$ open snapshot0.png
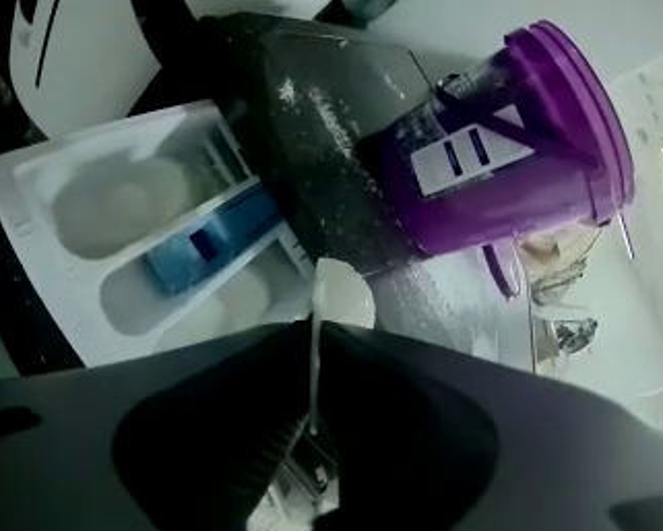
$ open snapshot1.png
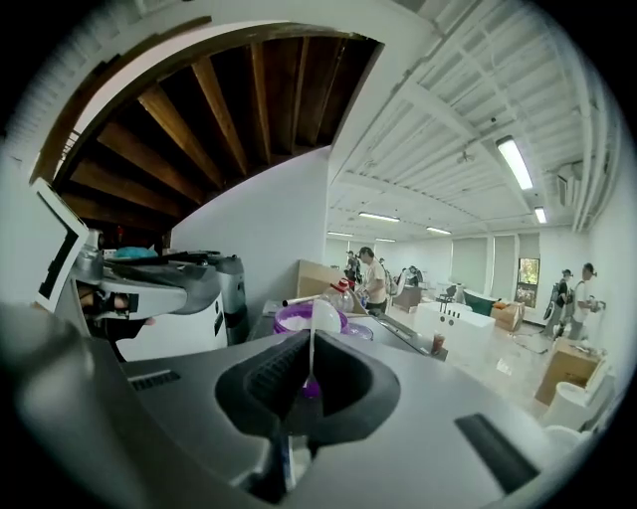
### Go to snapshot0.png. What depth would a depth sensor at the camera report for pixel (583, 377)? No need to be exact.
Pixel (583, 377) has a depth from the camera of 4655 mm.

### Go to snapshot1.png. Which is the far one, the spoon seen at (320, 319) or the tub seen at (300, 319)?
Between the spoon seen at (320, 319) and the tub seen at (300, 319), the object deeper in the scene is the tub.

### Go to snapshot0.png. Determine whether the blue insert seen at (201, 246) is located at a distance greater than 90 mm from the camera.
Yes.

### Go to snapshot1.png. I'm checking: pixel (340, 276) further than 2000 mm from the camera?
No.

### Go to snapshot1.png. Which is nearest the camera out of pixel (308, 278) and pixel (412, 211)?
Looking at pixel (308, 278) and pixel (412, 211), what sits nearer the lens is pixel (308, 278).

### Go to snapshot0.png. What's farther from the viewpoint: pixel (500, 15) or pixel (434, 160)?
Ranking pixel (500, 15) and pixel (434, 160) by depth, the farther comes out as pixel (500, 15).

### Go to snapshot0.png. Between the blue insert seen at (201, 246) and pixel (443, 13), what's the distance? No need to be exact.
The direct distance between the blue insert seen at (201, 246) and pixel (443, 13) works out to 1498 mm.

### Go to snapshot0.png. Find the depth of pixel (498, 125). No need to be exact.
The depth at pixel (498, 125) is 171 mm.

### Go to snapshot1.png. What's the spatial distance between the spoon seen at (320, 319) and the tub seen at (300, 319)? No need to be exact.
The distance of the spoon seen at (320, 319) from the tub seen at (300, 319) is about 276 mm.

